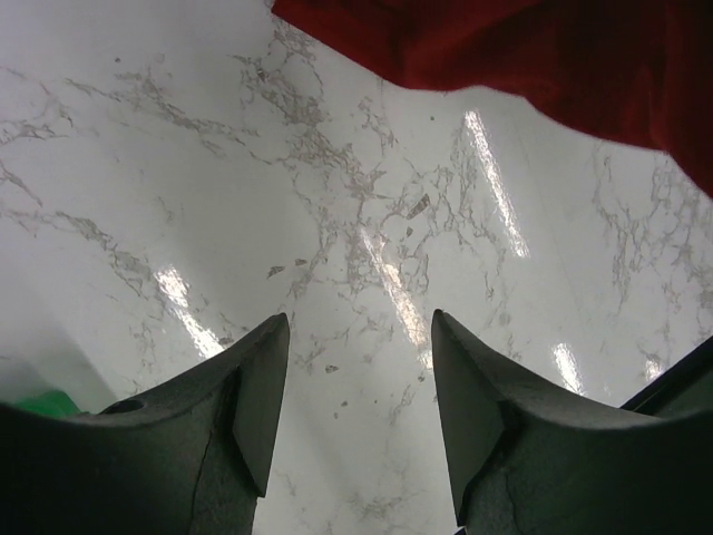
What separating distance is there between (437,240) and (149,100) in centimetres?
23.4

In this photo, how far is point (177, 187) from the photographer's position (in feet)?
0.973

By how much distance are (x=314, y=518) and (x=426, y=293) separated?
212mm

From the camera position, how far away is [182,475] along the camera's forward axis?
6.3cm

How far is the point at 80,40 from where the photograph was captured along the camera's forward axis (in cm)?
26.8

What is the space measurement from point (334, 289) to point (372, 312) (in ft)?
0.125

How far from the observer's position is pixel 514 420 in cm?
7.3

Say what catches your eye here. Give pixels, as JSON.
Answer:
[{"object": "red shirt", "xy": [535, 56]}]

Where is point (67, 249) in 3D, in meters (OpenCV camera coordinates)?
(-0.191, -0.013, 0.280)

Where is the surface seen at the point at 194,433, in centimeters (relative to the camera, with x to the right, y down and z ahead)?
(-2.6, 2.6, 6.8)

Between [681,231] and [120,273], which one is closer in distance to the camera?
[120,273]

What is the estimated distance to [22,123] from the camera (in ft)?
0.865

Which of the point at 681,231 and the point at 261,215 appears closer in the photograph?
the point at 261,215

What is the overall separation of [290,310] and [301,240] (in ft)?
0.178

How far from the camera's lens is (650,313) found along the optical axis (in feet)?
1.511

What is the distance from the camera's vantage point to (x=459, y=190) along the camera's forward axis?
366mm

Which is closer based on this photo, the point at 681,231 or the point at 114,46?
the point at 114,46

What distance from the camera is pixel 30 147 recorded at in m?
0.267
